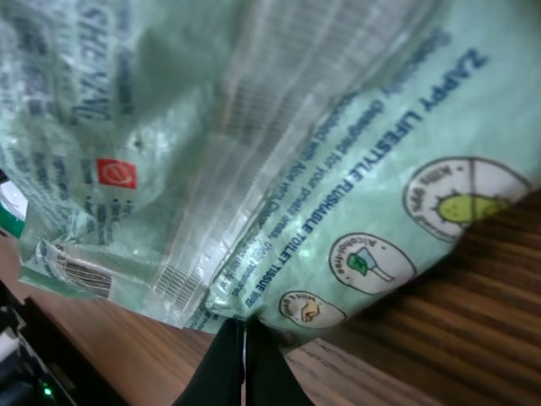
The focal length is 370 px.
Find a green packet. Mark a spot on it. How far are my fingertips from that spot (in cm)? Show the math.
Where the fingertips would meet: pixel (244, 336), depth: about 9.5 cm
Green packet: pixel (476, 120), depth: about 4.6 cm
Forward = object depth - fingertip depth = 4.6 - 9.5 = -4.9 cm
Right of the fingertips: about 3.0 cm
Down from the fingertips: about -4.5 cm
Total distance = sqrt(forward^2 + right^2 + down^2) = sqrt((-4.9)^2 + 3.0^2 + (-4.5)^2) = 7.3 cm
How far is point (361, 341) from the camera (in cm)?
8.5
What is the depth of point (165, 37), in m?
0.057
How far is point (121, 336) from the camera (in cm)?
22.6
